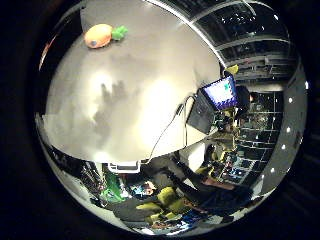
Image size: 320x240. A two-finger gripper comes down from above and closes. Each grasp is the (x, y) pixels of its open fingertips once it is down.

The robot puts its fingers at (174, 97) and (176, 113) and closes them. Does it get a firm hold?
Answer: No

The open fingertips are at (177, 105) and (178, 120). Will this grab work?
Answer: Yes

